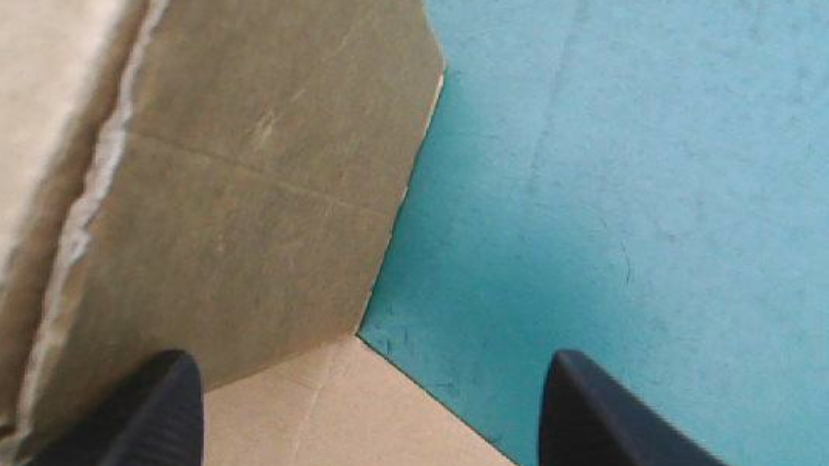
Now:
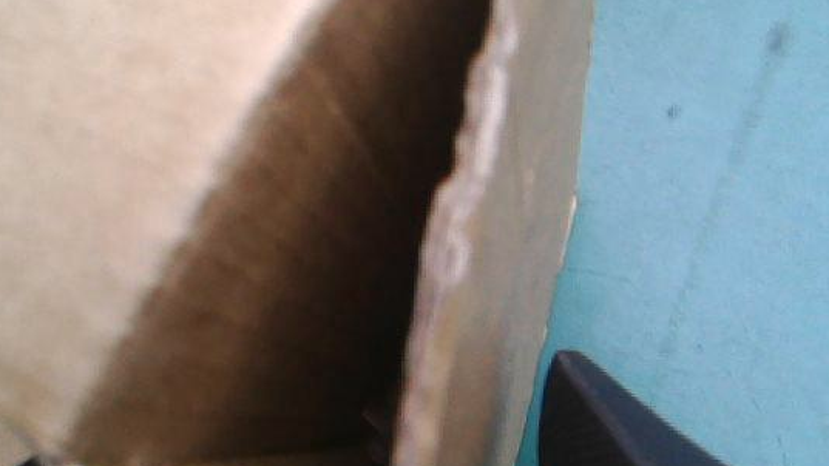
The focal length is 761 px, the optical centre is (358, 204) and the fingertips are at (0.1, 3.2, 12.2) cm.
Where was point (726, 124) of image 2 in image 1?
out of view
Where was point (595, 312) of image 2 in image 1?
[470, 167]
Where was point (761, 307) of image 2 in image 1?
[605, 144]
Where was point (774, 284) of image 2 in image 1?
[615, 123]
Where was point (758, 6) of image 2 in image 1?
out of view
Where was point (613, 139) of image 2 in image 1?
[476, 13]
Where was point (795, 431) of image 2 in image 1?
[636, 239]
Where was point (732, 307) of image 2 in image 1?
[582, 147]
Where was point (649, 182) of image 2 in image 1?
[508, 48]
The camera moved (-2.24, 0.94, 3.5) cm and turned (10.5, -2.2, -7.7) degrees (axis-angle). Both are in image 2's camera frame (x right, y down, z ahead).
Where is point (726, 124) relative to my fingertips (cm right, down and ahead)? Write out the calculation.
Match in image 1: out of view, so can't triangulate
Estimated depth ≈ 23.3 cm
Right of the camera = (x - centre x) * depth / focal length = (726 - 358) * 23.3 / 761 = 11.3 cm
Down from the camera = (y - centre y) * depth / focal length = (124 - 204) * 23.3 / 761 = -2.4 cm
Offset = (right, down, depth) - fingertips = (11.3, -2.4, 23.3) - (0.1, 3.2, 12.2) = (11.2, -5.6, 11.1) cm
Between the fingers? no
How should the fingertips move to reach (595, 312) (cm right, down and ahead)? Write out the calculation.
Match in image 1: (470, 167)
Lens distortion: small
Corrected for the turn = (470, 167) rotated by (-10.5, 2.2, 7.7) degrees = (496, 325)
Parallax in x = 496 - 595 = -99 px
Pixels from centre = 496 - 358 = 138 px
Depth = (focal length * move right - pixels from centre * move ahead) / parallax = (761 * (-2.24) - 138 * 3.5) / (-99) = (-1704.64 - 483) / (-99) = -2187.64 / (-99) = 22.1 cm
Right of the camera = (x - centre x) * depth / focal length = (595 - 358) * 22.1 / 761 = 6.9 cm
Down from the camera = (y - centre y) * depth / focal length = (312 - 204) * 22.1 / 761 = 3.1 cm
Offset = (right, down, depth) - fingertips = (6.9, 3.1, 22.1) - (0.1, 3.2, 12.2) = (6.8, -0.1, 9.9) cm
Between the fingers? no
